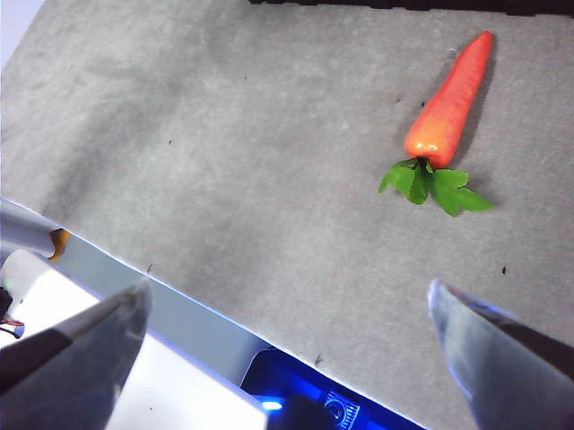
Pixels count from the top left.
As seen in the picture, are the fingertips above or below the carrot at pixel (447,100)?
below
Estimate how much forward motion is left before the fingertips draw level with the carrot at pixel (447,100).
23.0 centimeters
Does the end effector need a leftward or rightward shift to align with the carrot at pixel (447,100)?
right
